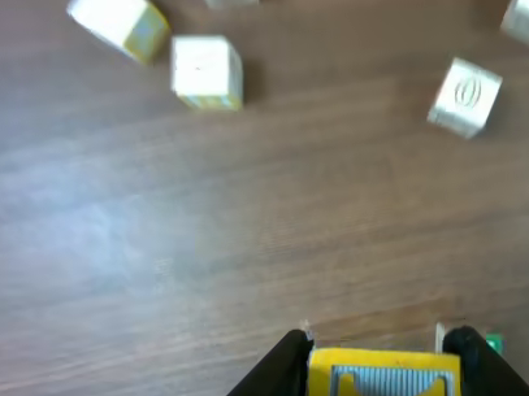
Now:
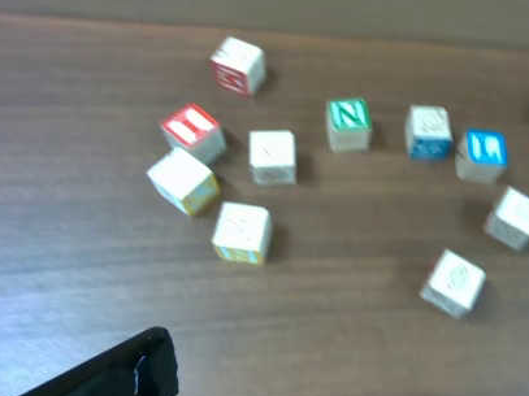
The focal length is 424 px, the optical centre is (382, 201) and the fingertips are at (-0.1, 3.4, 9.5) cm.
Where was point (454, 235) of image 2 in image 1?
[464, 39]
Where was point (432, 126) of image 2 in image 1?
out of view
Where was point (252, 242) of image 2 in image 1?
[218, 83]
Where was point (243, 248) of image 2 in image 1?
[212, 93]
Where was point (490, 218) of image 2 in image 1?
[510, 10]
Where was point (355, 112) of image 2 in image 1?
out of view
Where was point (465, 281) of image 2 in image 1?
[478, 93]
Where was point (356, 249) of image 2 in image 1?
[346, 74]
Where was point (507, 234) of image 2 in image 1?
out of view
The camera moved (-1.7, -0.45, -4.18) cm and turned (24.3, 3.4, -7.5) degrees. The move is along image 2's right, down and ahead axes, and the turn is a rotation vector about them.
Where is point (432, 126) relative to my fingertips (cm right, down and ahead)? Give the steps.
Match in image 1: out of view, so can't triangulate
Depth ≈ 34.2 cm
Right of the camera = (x - centre x) · depth / focal length = (432 - 382) · 34.2 / 424 = 4.0 cm
Down from the camera = (y - centre y) · depth / focal length = (126 - 201) · 34.2 / 424 = -6.0 cm
From the fingertips = (right, down, depth) - fingertips = (4.0, -6.0, 34.2) - (-0.1, 3.4, 9.5) = (4.1, -9.4, 24.7) cm
Would the fingertips close on that exact spot? no
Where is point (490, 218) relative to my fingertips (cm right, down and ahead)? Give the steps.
Match in image 1: (510, 10)
Lens distortion: small
Corrected for the turn = (510, 10) rotated by (-24.3, -3.4, 7.5) degrees = (484, 217)
Parallax in x = 484 - 490 = -6 px, too small to triangulate
Depth ≈ 32.6 cm
Right of the camera = (x - centre x) · depth / focal length = (490 - 382) · 32.6 / 424 = 8.3 cm
Down from the camera = (y - centre y) · depth / focal length = (218 - 201) · 32.6 / 424 = 1.3 cm
From the fingertips = (right, down, depth) - fingertips = (8.3, 1.3, 32.6) - (-0.1, 3.4, 9.5) = (8.4, -2.1, 23.1) cm
Would the fingertips close on that exact spot? no
